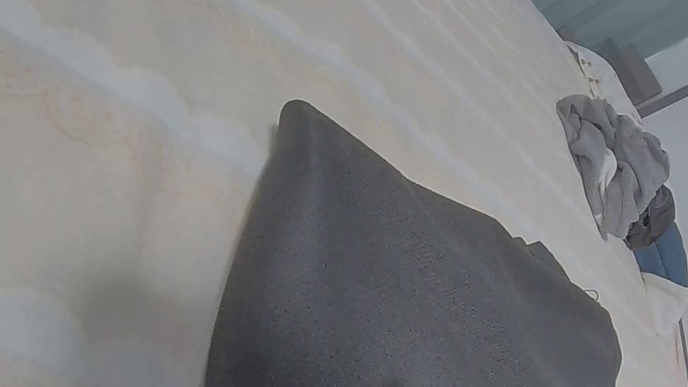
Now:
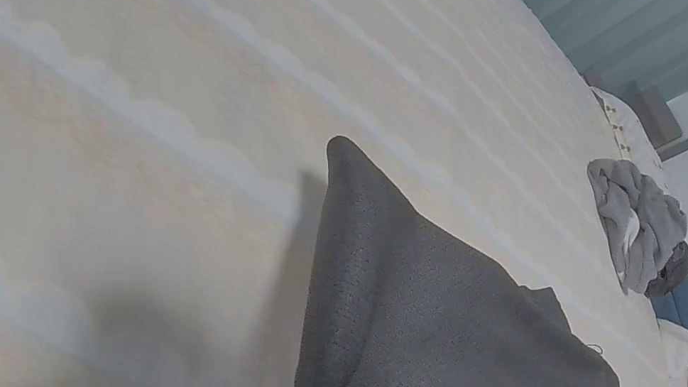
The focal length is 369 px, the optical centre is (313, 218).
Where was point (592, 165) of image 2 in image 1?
[562, 102]
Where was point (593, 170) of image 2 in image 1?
[563, 107]
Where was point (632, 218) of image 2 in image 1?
[609, 156]
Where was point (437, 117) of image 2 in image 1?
[340, 1]
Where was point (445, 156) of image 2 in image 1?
[345, 38]
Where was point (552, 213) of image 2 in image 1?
[508, 133]
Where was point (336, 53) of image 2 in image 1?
out of view
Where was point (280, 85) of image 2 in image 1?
out of view
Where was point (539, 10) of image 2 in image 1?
out of view
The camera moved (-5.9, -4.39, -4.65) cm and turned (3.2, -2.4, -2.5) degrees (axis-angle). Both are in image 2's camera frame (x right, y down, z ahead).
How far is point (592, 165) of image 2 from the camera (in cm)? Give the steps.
Match in image 1: (562, 102)
Lens distortion: too large to triangulate
Depth by eye ≈ 51.8 cm
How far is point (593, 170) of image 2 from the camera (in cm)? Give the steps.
Match in image 1: (563, 107)
Lens distortion: too large to triangulate
Depth by eye ≈ 51.1 cm
